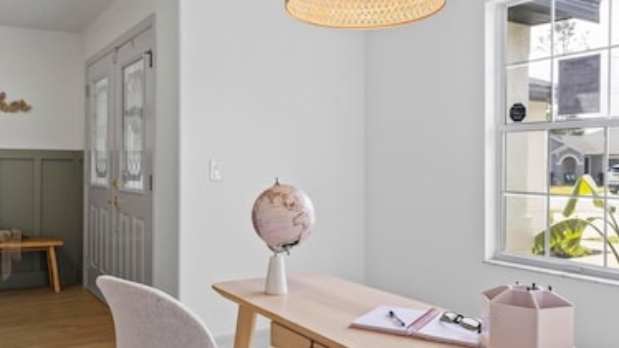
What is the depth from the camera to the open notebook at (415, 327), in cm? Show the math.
Edge pixels: (354, 319), (481, 340)
Actual size across the view ≈ 34.9 cm
Apparent size = √((481 − 354)² + (340 − 319)²) = 129 px
Focal length ≈ 580 px
Distance = focal length × actual size / apparent size = 580 × 34.9 / 129 = 156.9 cm
